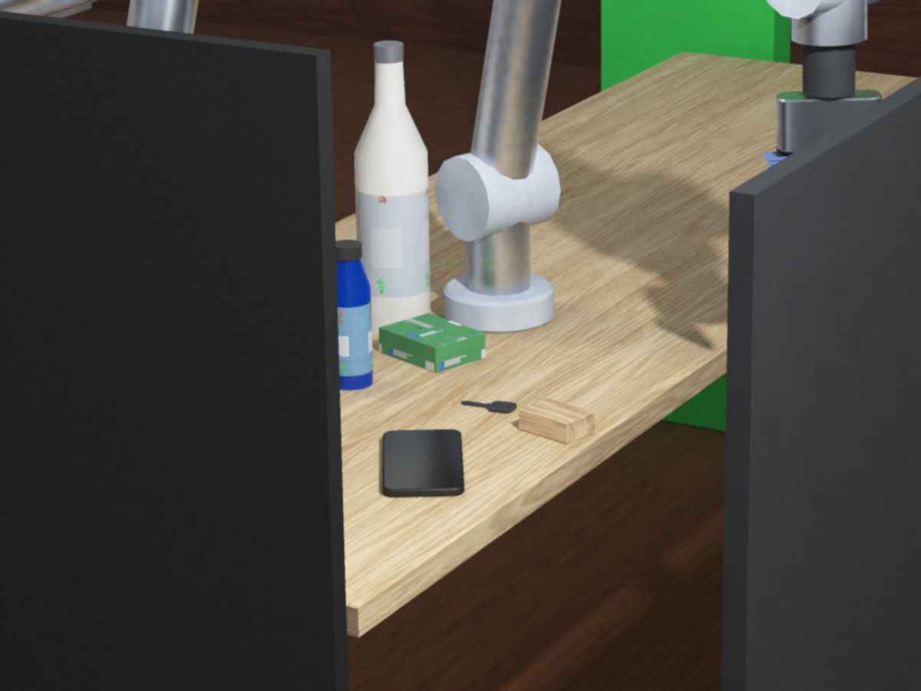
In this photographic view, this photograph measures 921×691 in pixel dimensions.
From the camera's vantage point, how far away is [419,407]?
114.51 inches

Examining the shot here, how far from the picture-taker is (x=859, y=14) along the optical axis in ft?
8.74

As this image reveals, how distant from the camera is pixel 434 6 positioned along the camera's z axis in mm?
6897

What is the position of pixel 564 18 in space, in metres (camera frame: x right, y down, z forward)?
(0.235, -0.739, 6.736)

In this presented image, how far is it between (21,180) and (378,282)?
72.6 centimetres

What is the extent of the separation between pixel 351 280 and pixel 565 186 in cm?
76.3

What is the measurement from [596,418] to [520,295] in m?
0.29

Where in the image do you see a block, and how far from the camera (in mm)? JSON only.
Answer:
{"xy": [556, 421], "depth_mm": 2807}

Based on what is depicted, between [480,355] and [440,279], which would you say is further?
[440,279]

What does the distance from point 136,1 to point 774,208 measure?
0.98 metres

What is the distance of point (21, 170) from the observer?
243.1 centimetres

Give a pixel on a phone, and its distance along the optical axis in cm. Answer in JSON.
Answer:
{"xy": [422, 463], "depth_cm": 274.3}

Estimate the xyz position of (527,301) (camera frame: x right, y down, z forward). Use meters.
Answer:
(0.070, -0.046, 3.110)

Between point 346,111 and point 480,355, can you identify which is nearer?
point 480,355

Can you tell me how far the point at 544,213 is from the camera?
10.235ft

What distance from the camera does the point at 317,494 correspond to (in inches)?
93.66

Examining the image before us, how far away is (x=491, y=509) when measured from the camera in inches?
104.61

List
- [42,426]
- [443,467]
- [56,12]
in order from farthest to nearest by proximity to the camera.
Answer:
[56,12] > [443,467] > [42,426]

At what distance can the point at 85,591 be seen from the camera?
253.2 centimetres
